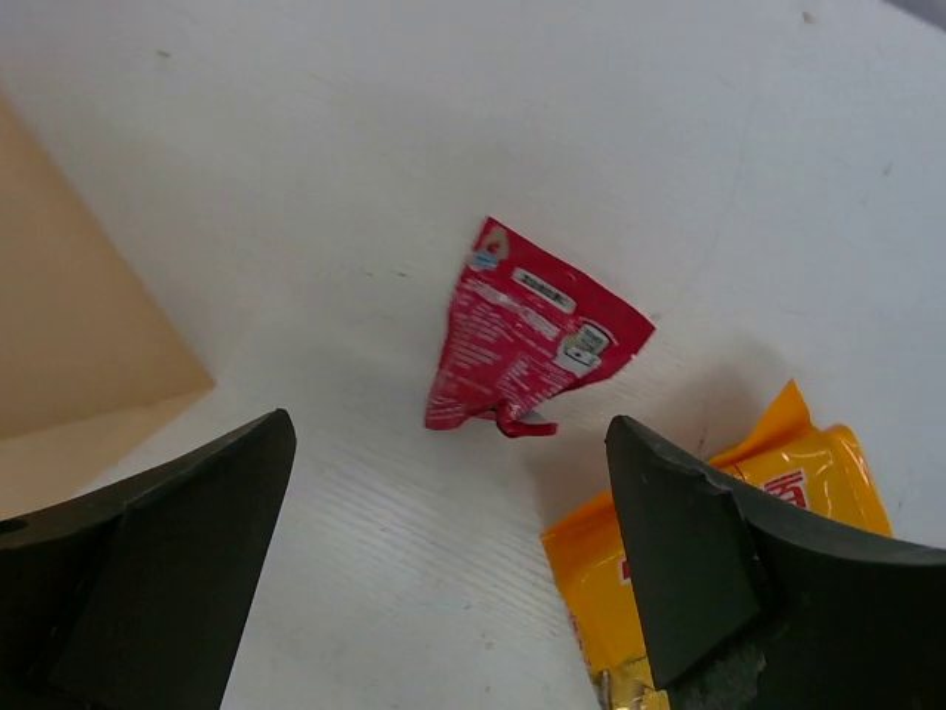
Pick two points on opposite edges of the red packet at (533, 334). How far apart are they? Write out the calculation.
Actual size ≈ 8.0 cm
Edge pixels: (483, 418), (574, 267)
Size in pixels = √((574 − 483)² + (418 − 267)²) = 176 px
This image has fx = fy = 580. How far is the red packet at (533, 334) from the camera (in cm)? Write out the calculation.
Distance from the camera = focal length × actual size ÷ size in pixels = 580 × 8.0 ÷ 176 = 26.4 cm
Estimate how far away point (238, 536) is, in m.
0.12
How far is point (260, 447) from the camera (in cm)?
12.8
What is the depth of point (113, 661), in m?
0.08
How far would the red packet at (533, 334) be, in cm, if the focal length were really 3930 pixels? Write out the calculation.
Distance from the camera = focal length × actual size ÷ size in pixels = 3930 × 8.0 ÷ 176 = 178.6 cm
